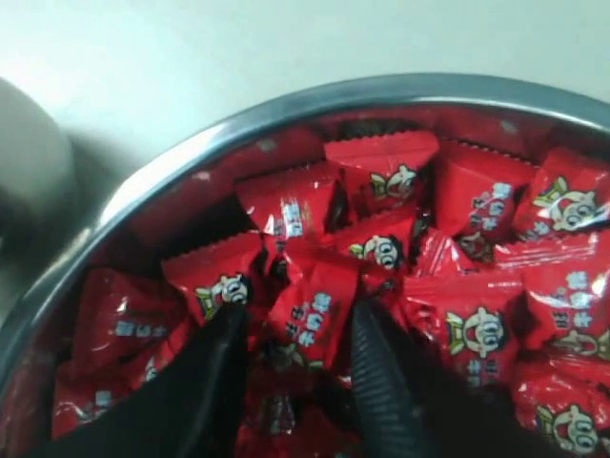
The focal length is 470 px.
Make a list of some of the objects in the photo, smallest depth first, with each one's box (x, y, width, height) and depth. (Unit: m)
red candy packet: [495, 231, 115, 129]; 0.117 m
red candy packet: [512, 362, 98, 95]; 0.119 m
red candy packet: [395, 273, 127, 113]; 0.120 m
red candy packet: [513, 147, 97, 92]; 0.120 m
red candy packet: [324, 131, 114, 87]; 0.121 m
red candy packet: [269, 246, 90, 122]; 0.123 m
red candy packet: [72, 268, 114, 105]; 0.126 m
metal bowl: [0, 73, 610, 383]; 0.127 m
red candy packet: [51, 362, 79, 77]; 0.128 m
red candy packet: [435, 140, 101, 120]; 0.128 m
red candy packet: [324, 207, 92, 64]; 0.129 m
red candy packet: [414, 227, 63, 50]; 0.129 m
red candy packet: [120, 317, 76, 73]; 0.131 m
red candy packet: [235, 162, 110, 77]; 0.132 m
red candy packet: [163, 232, 104, 93]; 0.134 m

